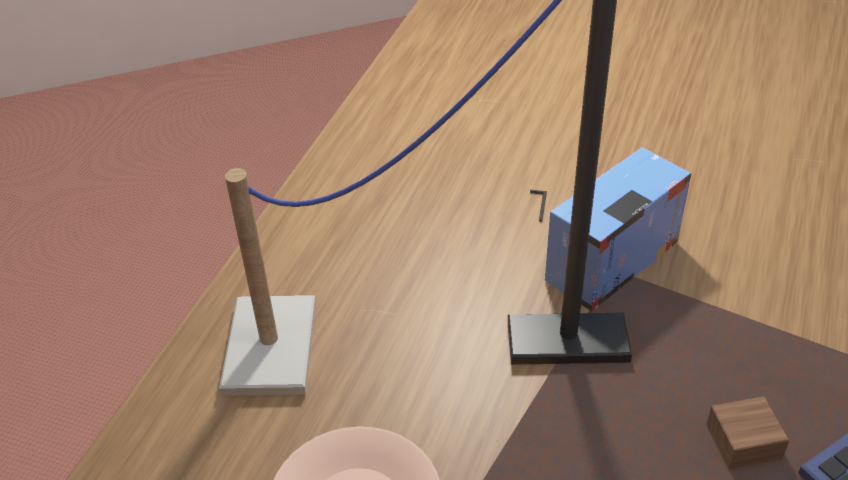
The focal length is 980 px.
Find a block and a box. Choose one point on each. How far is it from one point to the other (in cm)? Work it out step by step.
Block: pixel (747, 432), depth ≈ 83.3 cm
Box: pixel (622, 225), depth ≈ 93.1 cm
Difference in the image plane ≈ 19.8 cm
Depth difference = 93.1 - 83.3 = 9.8 cm
Straight-line distance = √(difference in the image plane² + depth difference²) = √(19.8² + 9.8²) = 22.1 cm
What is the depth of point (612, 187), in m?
0.971
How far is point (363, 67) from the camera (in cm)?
287.6
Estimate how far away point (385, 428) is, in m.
0.883
